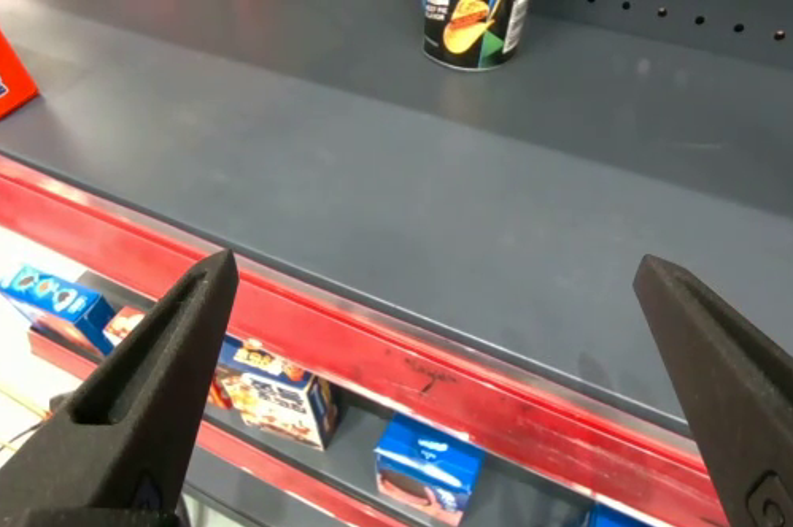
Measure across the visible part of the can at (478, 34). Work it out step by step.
Physical size ≈ 6.9 cm
Opposite edges: (425, 34), (520, 34)
Apparent size = 520 − 425 = 95 px
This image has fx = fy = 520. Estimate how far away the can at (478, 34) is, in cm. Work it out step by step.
Distance from the camera = focal length × physical size ÷ apparent size = 520 × 6.9 ÷ 95 = 37.8 cm
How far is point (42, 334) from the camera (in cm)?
67.4
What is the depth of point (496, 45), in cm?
36.8
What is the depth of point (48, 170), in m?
0.32
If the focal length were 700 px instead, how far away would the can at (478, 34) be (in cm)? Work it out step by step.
Distance from the camera = focal length × physical size ÷ apparent size = 700 × 6.9 ÷ 95 = 50.8 cm
